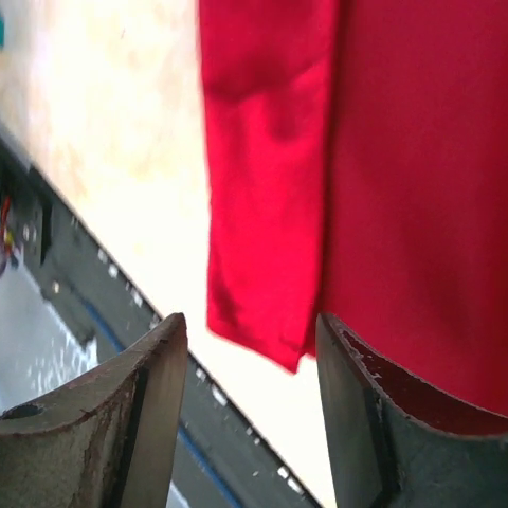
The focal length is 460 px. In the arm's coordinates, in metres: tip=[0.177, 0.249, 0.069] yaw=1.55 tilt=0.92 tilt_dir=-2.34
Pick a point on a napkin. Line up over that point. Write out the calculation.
Napkin: pixel (449, 159)
Where the gripper would land: (351, 277)
Offset right in the picture ~ 0.037 m
Offset up in the picture ~ 0.051 m
Picture right, in the arm's axes = (cos(yaw), sin(yaw)) = (cos(1.55), sin(1.55)) = (0.021, 1.000)
Picture up, in the arm's axes = (-sin(yaw), cos(yaw)) = (-1.000, 0.021)
Move = offset right * picture right + offset up * picture up = 0.037 * (0.021, 1.000) + 0.051 * (-1.000, 0.021) = (-0.050, 0.038) m
Target = tip + move = (0.177, 0.249) + (-0.050, 0.038) = (0.127, 0.287) m
Distance to move = sqrt((-0.050)**2 + 0.038**2) = 0.063 m
Lined up before the move (within 0.02 m)? 0.063 >= 0.02, so no
